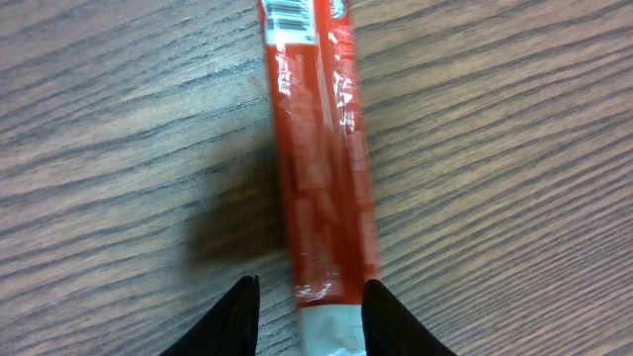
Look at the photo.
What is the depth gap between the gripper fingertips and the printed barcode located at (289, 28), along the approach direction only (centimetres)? 3.8 cm.
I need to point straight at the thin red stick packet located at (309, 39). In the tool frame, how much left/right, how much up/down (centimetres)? 0.2 cm left, 6.9 cm up.
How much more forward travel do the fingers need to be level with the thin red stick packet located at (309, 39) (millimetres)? 38 mm.
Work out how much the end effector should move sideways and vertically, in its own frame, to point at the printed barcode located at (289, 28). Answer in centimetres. 0.8 cm left, 7.2 cm up.
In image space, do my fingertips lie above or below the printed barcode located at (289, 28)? Below.
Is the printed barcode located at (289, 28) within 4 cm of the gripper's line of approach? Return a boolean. False
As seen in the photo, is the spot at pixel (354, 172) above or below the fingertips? Above.
